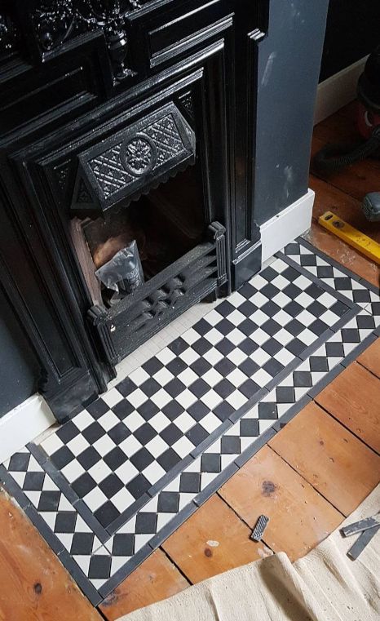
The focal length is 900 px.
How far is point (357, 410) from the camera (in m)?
2.60
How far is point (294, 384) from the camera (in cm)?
264.4
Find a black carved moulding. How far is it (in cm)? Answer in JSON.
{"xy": [133, 161], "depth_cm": 222.7}
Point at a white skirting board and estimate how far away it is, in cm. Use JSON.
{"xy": [286, 225], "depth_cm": 289.3}
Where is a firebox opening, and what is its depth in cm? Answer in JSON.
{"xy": [144, 226], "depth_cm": 275.1}
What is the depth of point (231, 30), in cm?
224.5
